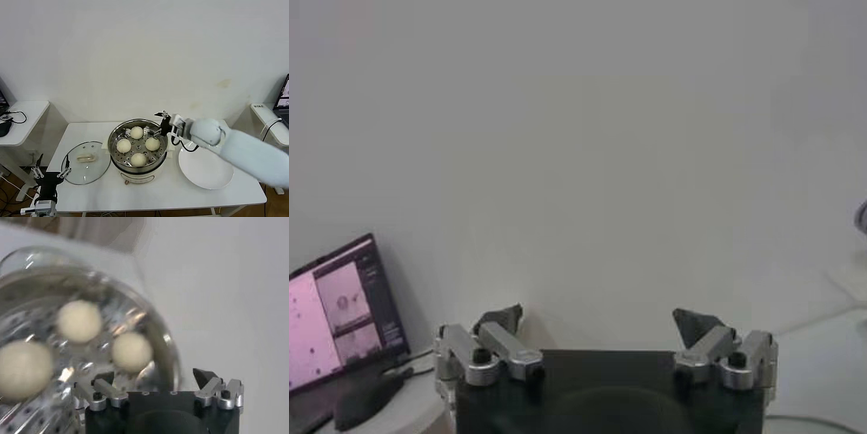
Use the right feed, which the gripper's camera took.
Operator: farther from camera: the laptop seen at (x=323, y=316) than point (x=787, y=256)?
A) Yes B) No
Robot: A
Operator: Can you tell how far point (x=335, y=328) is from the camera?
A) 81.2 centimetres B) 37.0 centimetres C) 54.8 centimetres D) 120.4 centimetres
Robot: A
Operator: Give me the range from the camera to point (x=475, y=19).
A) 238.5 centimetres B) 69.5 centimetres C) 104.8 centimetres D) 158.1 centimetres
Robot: B
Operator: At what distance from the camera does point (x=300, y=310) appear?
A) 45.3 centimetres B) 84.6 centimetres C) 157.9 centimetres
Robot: B
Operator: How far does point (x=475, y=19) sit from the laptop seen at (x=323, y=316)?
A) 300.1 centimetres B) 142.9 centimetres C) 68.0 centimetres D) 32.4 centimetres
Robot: C
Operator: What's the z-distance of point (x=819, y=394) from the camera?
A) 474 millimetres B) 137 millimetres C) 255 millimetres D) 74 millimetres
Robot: A
